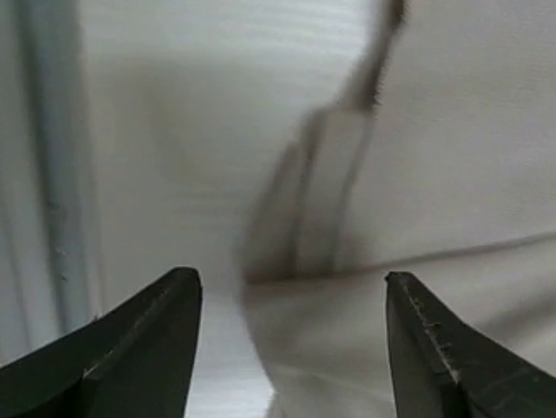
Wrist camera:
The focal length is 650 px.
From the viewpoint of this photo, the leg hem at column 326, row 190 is 161 millimeters away.
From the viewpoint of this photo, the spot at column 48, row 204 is 166 millimeters away.
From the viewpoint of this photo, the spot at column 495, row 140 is 156 millimeters away.
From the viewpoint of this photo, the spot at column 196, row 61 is 139 millimeters away.
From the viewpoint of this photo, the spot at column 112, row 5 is 130 millimeters away.
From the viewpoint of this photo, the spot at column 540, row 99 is 151 millimeters away.
